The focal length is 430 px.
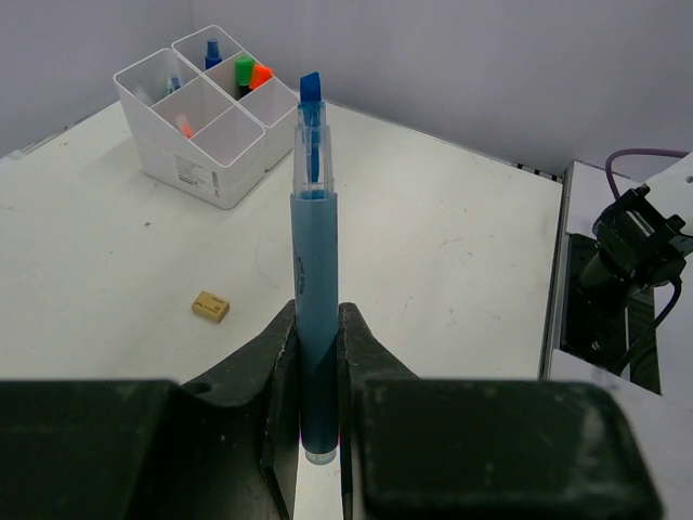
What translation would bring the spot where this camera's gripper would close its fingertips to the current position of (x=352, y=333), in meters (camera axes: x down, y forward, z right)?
(0.001, -0.038, 0.009)

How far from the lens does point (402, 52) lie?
698 millimetres

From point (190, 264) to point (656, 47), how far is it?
0.671m

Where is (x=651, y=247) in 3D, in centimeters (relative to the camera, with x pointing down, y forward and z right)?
(-1.6, 40.7, 30.3)

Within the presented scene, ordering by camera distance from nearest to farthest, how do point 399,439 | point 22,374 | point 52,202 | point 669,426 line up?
1. point 399,439
2. point 22,374
3. point 669,426
4. point 52,202

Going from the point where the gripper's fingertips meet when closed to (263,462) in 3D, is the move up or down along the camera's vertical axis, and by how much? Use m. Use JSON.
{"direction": "down", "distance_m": 0.017}

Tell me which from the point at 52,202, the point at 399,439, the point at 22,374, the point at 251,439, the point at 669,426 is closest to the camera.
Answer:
the point at 399,439

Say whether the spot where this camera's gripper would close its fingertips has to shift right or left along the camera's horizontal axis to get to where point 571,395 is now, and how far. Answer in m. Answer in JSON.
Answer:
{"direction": "right", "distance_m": 0.024}

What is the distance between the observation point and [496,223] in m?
0.598

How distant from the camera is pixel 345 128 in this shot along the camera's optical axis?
2.309ft

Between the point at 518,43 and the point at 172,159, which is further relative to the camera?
the point at 518,43

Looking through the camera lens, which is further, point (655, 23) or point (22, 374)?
point (655, 23)

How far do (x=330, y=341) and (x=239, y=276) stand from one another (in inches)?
15.40

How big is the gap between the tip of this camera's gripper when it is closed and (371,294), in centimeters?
34.6

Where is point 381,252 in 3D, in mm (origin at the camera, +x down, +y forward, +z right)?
(-14, 534, 54)

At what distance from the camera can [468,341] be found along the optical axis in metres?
0.467

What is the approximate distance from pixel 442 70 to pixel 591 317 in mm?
448

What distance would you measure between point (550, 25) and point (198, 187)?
539 mm

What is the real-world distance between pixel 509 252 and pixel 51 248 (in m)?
0.559

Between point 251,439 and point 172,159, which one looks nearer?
point 251,439

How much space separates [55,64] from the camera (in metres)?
0.601

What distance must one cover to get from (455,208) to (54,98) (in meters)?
0.607

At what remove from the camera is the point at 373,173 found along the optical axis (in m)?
0.635

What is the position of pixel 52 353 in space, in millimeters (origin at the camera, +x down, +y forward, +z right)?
(85, 400, -272)

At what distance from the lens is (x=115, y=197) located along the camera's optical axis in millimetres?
539

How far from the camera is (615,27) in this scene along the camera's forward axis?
570 mm

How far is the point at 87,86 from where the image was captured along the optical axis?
2.162 ft
